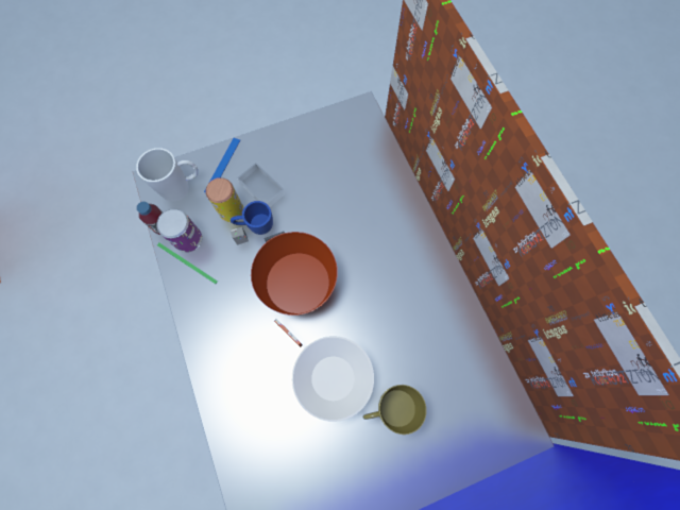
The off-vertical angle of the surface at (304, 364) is 42°.
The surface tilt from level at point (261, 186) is 0°.
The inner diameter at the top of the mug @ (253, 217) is 6 centimeters.
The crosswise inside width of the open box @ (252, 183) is 6 centimeters.
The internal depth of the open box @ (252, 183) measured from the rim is 2 centimeters.
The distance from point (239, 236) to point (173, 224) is 15 centimeters.
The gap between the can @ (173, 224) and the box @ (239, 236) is 8 centimeters.
